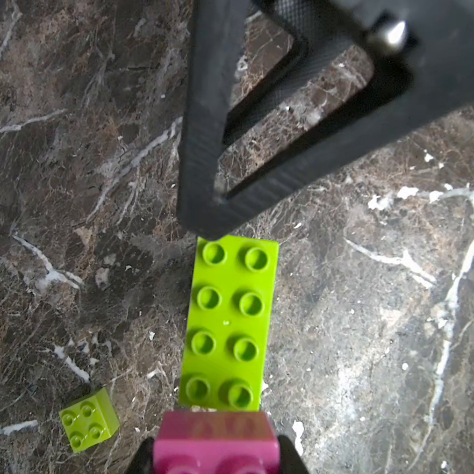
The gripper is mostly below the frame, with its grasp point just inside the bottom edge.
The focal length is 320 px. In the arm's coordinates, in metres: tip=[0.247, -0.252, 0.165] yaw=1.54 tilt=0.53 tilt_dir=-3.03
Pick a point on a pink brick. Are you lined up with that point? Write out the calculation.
Pink brick: at (215, 450)
Going straight down, the gripper lands at: (209, 450)
Offset right in the picture ≈ 0.003 m
Offset up in the picture ≈ 0.011 m
Picture right, in the arm's axes = (cos(yaw), sin(yaw)) = (cos(1.54), sin(1.54)) = (0.031, 1.000)
Picture up, in the arm's axes = (-sin(yaw), cos(yaw)) = (-1.000, 0.031)
Move = offset right * picture right + offset up * picture up = 0.003 * (0.031, 1.000) + 0.011 * (-1.000, 0.031) = (-0.011, 0.003) m
Goal = tip + move = (0.247, -0.252) + (-0.011, 0.003) = (0.236, -0.249) m
Length of the move = sqrt((-0.011)^2 + 0.003^2) = 0.011 m
Lined up (within 0.02 m)? 0.011 < 0.02, so yes
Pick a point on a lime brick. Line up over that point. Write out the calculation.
Lime brick: at (233, 277)
Going straight down, the gripper lands at: (209, 450)
Offset right in the picture ≈ 0.007 m
Offset up in the picture ≈ 0.049 m
Picture right, in the arm's axes = (cos(yaw), sin(yaw)) = (cos(1.54), sin(1.54)) = (0.031, 1.000)
Picture up, in the arm's axes = (-sin(yaw), cos(yaw)) = (-1.000, 0.031)
Move = offset right * picture right + offset up * picture up = 0.007 * (0.031, 1.000) + 0.049 * (-1.000, 0.031) = (-0.049, 0.009) m
Goal = tip + move = (0.247, -0.252) + (-0.049, 0.009) = (0.198, -0.243) m
Length of the move = sqrt((-0.049)^2 + 0.009^2) = 0.050 m
Lined up already (within 0.02 m)? 0.050 >= 0.02, so no
